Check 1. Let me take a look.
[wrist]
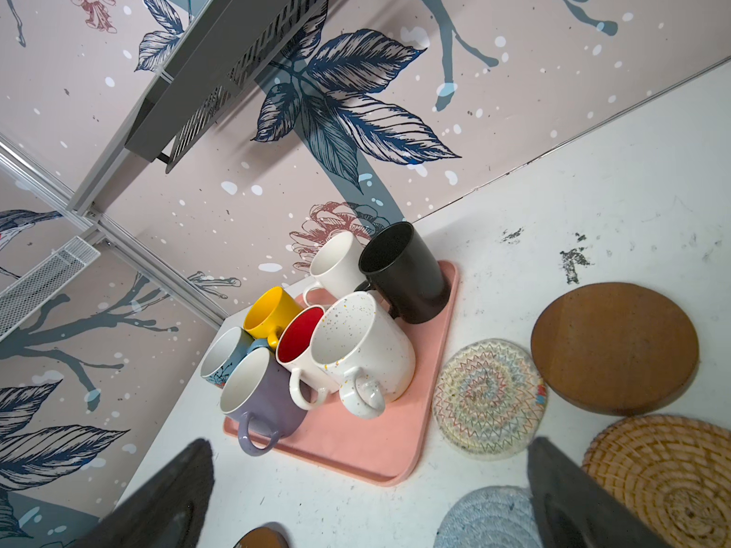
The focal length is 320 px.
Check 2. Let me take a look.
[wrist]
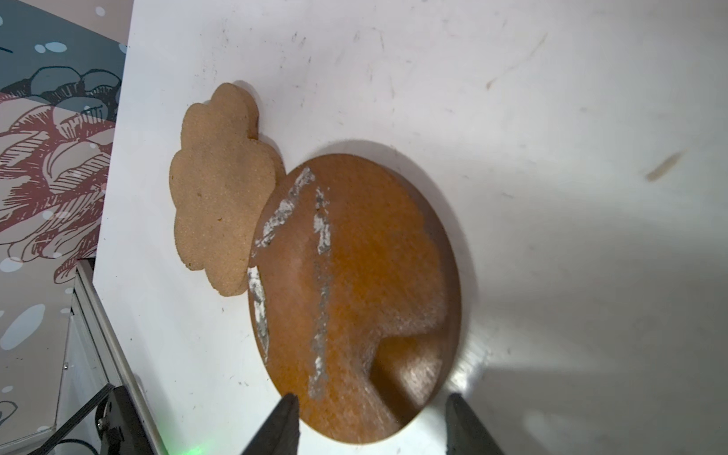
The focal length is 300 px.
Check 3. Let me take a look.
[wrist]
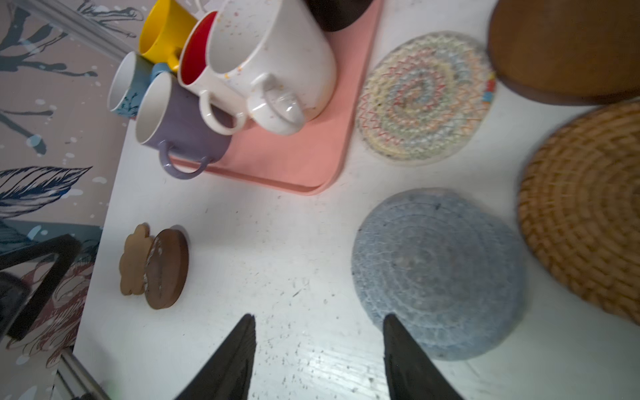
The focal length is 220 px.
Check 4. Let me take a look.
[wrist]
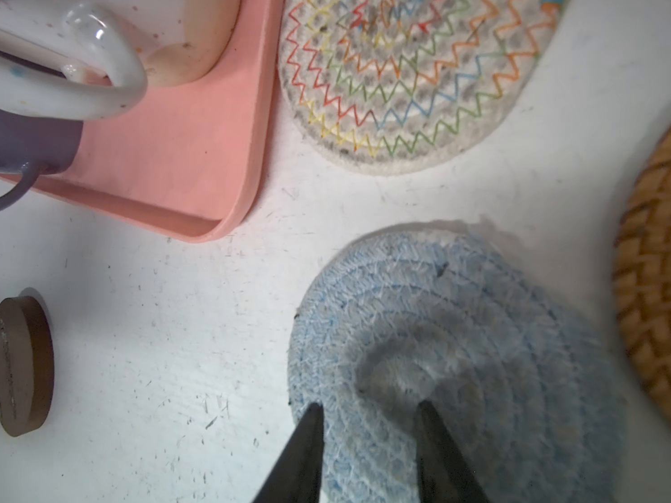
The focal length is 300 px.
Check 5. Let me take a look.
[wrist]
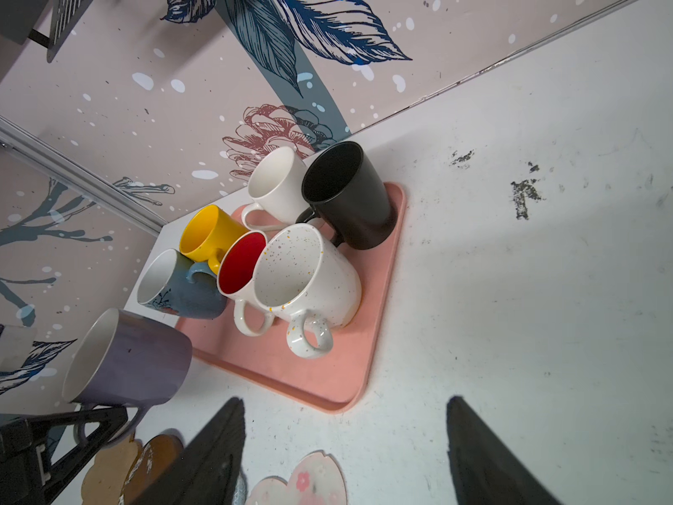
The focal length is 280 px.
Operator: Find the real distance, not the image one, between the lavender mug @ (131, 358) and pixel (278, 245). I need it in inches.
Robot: 7.0
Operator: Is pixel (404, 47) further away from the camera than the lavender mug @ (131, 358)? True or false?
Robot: true
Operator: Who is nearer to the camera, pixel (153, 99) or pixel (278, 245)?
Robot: pixel (278, 245)
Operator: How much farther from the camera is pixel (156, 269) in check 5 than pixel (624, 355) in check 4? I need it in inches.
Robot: 14.3
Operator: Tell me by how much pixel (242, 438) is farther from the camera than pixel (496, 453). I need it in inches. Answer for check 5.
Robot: 1.0
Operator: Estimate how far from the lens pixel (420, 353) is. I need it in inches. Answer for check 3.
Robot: 2.8
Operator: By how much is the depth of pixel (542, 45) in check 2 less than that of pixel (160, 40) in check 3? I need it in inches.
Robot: 7.4
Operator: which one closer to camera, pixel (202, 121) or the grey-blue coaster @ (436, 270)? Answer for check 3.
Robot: grey-blue coaster @ (436, 270)
